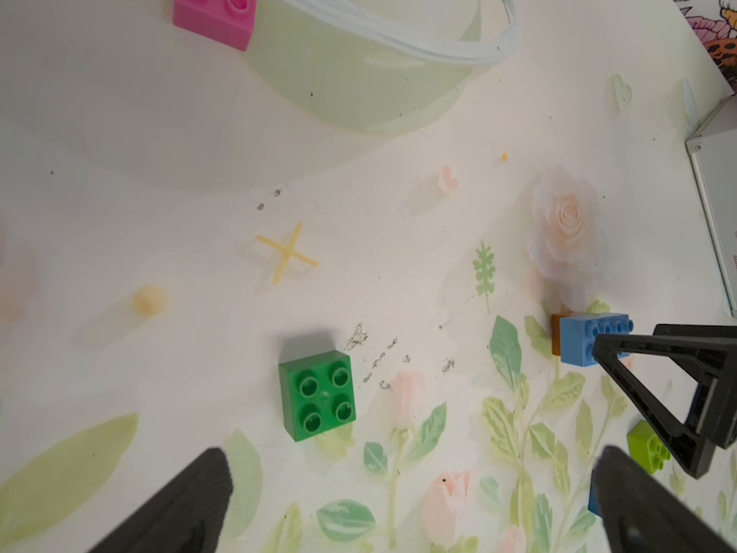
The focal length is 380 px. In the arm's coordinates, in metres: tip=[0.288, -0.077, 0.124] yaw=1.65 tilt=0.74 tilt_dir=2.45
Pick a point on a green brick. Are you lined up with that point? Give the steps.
Green brick: at (319, 395)
Spot straight below the gripper: (303, 376)
Offset right in the picture ≈ 0.008 m
Offset up in the picture ≈ -0.010 m
Picture right, in the arm's axes = (cos(yaw), sin(yaw)) = (cos(1.65), sin(1.65)) = (-0.079, 0.997)
Picture up, in the arm's axes = (-sin(yaw), cos(yaw)) = (-0.997, -0.079)
Move = offset right × picture right + offset up × picture up = 0.008 × (-0.079, 0.997) + (-0.010) × (-0.997, -0.079) = (0.009, 0.009) m
Goal = tip + move = (0.288, -0.077) + (0.009, 0.009) = (0.297, -0.068) m
Distance to move = √(0.009² + 0.009²) = 0.013 m
Lined up (within 0.02 m)? 0.013 < 0.02, so yes
